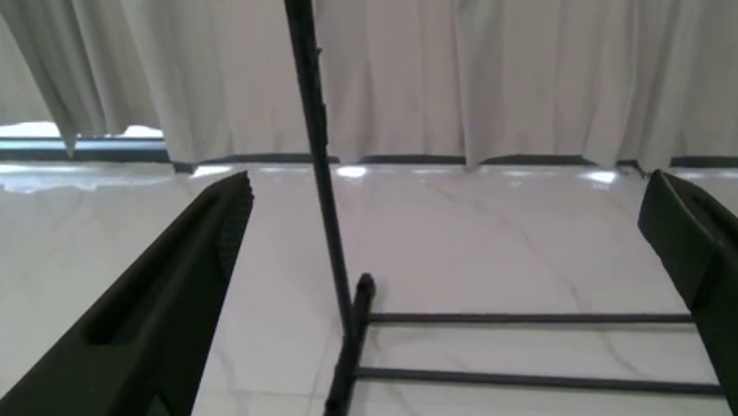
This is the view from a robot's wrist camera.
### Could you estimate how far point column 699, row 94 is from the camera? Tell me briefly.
Approximately 1.41 metres.

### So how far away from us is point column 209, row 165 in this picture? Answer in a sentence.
Point column 209, row 165 sits about 1.73 metres away.

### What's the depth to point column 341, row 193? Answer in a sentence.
The camera is 1.54 metres from point column 341, row 193.

